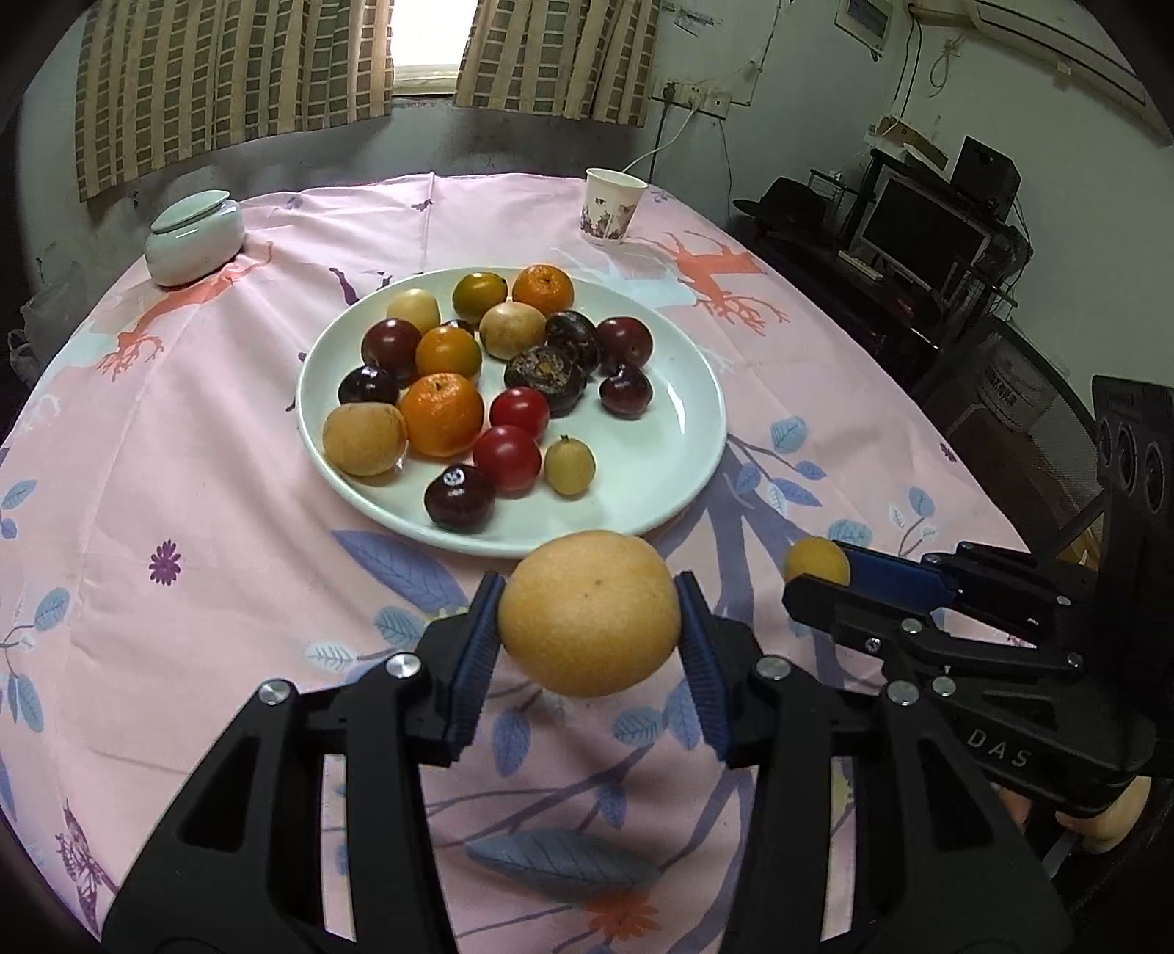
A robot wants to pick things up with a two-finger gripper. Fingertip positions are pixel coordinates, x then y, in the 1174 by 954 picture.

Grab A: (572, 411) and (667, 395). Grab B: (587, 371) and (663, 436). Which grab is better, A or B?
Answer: A

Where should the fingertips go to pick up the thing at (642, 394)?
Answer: [[585, 393], [660, 410]]

